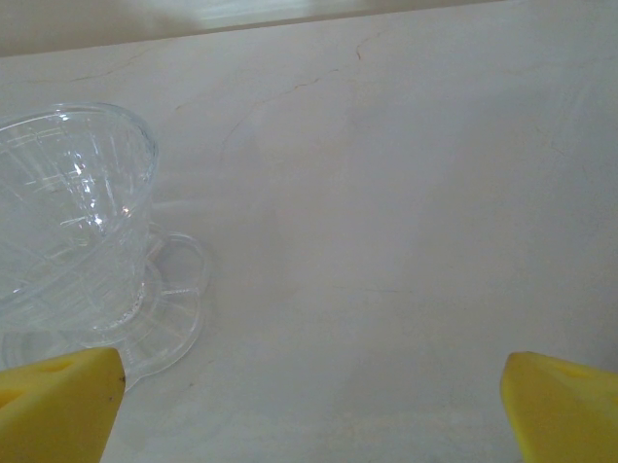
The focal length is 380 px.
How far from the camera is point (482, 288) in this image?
0.176 metres

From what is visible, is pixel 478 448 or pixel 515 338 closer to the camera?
pixel 478 448

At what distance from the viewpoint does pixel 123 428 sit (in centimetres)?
15.4

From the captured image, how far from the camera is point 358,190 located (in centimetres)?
22.4

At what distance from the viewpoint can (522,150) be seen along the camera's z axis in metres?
0.230

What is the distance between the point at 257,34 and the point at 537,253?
0.318m

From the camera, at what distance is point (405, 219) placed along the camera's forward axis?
0.206 metres

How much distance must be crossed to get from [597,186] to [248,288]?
19.4cm

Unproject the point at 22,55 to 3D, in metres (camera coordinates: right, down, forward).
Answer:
(-0.305, -0.187, 0.402)

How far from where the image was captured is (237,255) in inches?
8.01

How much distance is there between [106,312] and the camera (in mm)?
180

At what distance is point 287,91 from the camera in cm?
29.9

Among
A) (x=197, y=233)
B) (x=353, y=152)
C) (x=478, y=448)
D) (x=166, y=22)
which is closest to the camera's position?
(x=478, y=448)

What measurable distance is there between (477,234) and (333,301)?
0.082m

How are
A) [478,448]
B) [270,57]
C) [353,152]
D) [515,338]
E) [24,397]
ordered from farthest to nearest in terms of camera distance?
[270,57], [353,152], [515,338], [478,448], [24,397]

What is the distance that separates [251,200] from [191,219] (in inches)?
1.45

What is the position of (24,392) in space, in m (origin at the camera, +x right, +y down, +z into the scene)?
(-0.052, 0.029, 0.069)

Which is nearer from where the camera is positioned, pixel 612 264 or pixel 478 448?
pixel 478 448

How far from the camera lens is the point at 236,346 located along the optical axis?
0.171 metres

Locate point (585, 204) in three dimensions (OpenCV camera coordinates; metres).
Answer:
(0.145, -0.014, 0.199)

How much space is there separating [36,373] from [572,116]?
0.299m

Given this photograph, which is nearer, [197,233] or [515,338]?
[515,338]

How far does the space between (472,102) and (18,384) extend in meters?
0.283
